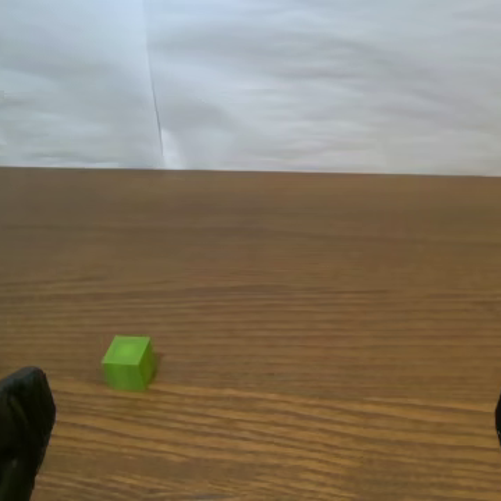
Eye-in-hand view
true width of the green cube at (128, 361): 37 millimeters.
